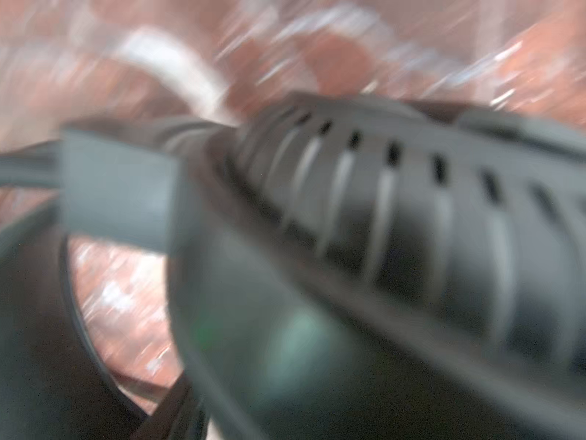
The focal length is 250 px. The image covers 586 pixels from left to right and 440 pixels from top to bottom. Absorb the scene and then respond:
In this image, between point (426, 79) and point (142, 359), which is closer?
point (426, 79)

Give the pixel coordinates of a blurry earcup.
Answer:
(413, 228)

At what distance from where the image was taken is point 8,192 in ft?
0.268

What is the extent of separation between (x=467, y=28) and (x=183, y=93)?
0.107 m

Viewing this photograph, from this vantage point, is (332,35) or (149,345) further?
(149,345)

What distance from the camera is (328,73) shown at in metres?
0.093

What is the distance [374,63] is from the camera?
9.5cm

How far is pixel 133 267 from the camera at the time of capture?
0.107m

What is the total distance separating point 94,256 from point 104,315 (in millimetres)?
33

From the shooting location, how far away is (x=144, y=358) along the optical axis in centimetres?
13.0

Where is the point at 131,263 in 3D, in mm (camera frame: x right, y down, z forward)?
(-74, 19, 106)

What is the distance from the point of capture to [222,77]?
85mm

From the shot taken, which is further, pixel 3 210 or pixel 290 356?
pixel 3 210

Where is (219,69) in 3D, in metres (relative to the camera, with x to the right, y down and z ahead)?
(-0.026, -0.049, 0.084)

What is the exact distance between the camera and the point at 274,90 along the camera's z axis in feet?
0.297

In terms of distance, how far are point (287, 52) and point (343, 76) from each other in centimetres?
2.3

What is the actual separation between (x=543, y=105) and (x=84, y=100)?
18.4 cm

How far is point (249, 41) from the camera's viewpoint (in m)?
0.083
